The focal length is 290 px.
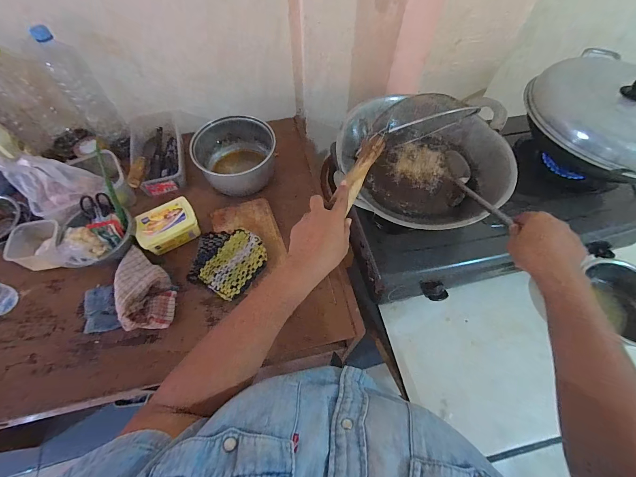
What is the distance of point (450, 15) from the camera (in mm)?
633

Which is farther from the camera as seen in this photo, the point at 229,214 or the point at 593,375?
the point at 229,214

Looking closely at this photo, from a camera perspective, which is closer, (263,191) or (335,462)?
(335,462)

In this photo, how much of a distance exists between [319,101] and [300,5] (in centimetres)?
25.4

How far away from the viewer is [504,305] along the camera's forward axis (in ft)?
2.214

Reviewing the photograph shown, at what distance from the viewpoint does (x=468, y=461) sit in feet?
0.771

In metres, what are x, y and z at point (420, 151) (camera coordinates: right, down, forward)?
(0.234, -0.200, 0.670)

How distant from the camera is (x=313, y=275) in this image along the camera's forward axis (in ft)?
1.135

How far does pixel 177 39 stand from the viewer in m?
0.712

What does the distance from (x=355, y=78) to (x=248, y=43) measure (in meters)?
0.315

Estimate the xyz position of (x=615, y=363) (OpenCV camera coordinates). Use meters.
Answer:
(0.287, 0.120, 0.282)

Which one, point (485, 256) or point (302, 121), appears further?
point (302, 121)

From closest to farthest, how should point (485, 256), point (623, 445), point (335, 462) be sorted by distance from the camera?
point (335, 462) → point (623, 445) → point (485, 256)

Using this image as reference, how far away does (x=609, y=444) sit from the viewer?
0.887 ft

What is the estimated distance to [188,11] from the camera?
0.673 metres

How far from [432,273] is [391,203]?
0.185 meters

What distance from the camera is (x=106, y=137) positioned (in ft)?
2.740

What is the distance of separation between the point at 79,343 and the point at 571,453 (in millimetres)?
793

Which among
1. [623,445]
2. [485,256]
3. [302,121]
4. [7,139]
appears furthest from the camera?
[302,121]

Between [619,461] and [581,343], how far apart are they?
0.326ft

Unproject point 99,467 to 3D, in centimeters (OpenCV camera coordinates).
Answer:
(-16.6, 17.3, 22.2)

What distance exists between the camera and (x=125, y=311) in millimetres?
560

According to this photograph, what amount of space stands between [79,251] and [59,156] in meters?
0.432
